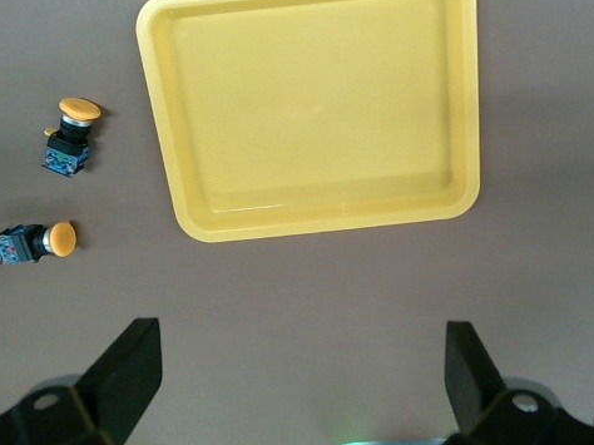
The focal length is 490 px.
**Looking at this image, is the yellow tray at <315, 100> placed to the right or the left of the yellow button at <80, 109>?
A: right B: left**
A

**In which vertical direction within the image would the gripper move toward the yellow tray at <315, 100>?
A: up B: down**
A

